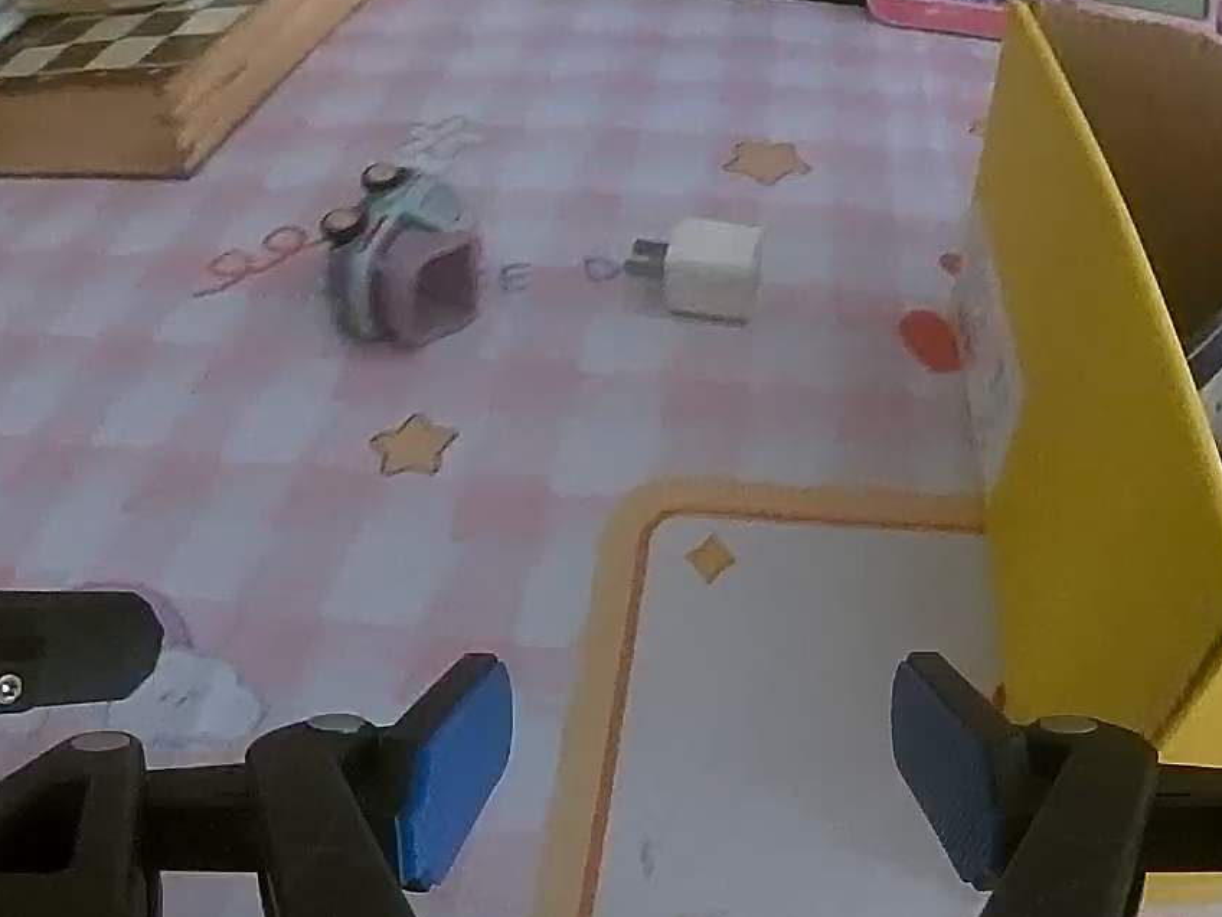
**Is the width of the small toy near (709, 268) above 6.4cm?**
no

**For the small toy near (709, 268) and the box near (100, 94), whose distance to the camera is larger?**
the box

